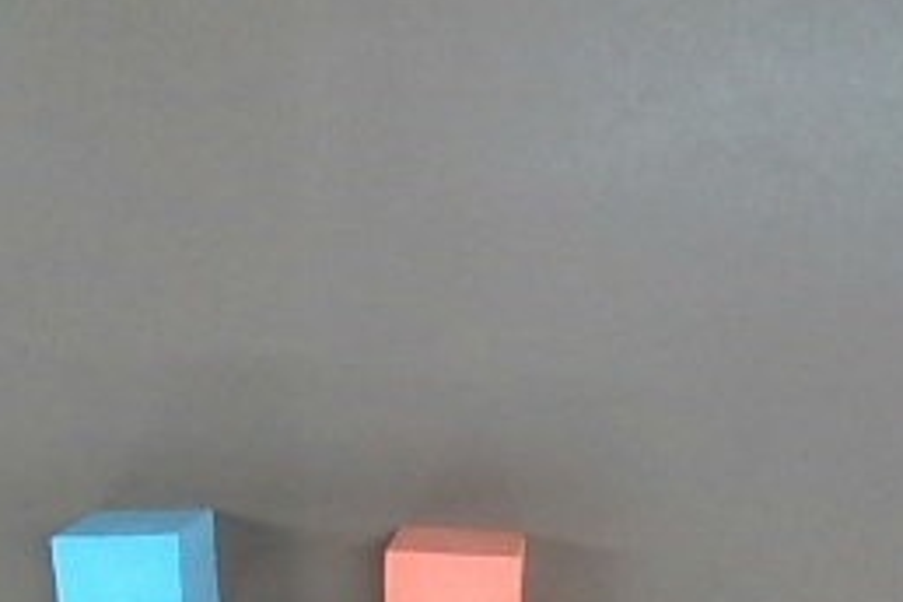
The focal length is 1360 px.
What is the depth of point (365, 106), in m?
0.641
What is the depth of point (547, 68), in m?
0.637
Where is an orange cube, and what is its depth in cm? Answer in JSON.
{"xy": [453, 579], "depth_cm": 61.9}
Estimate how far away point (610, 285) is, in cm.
65.4
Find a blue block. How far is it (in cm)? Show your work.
Position in the image: (141, 589)
Edges: (58, 589), (219, 583)
Span in the image = sqrt((219 - 58)**2 + (589 - 583)**2) = 161 px
Actual span ~ 7.4 cm
Distance = focal length * actual span / span in the image = 1360 * 7.4 / 161 = 62.5 cm
